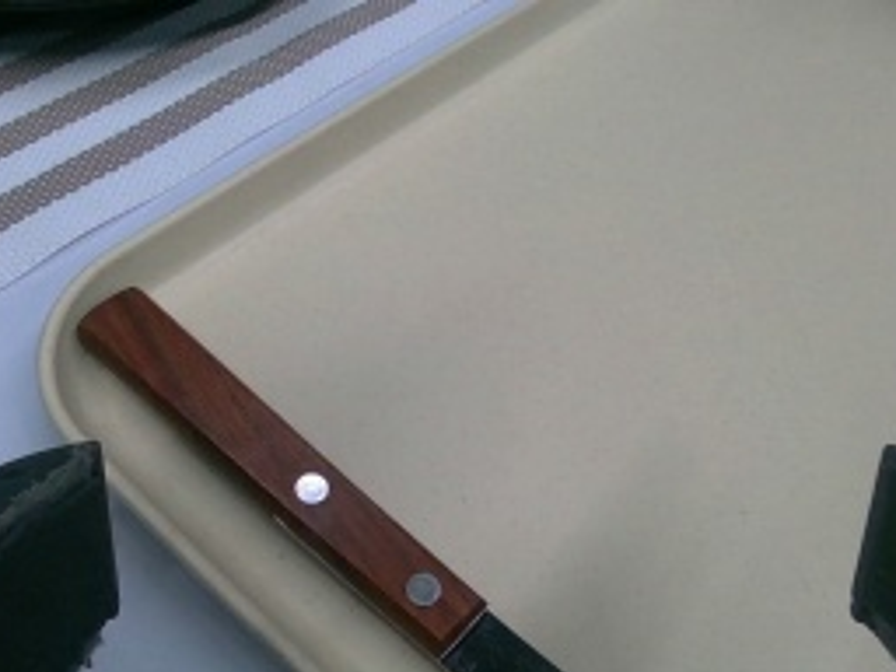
Input: I need the tray at x=708, y=246 at the wooden handle at x=131, y=334. Do I move it left or right in the picture?
Output: left
Input: So the gripper opens to 2.3 centimeters. Is the wooden handle at x=131, y=334 narrow enough for it? Yes or no?
Output: yes
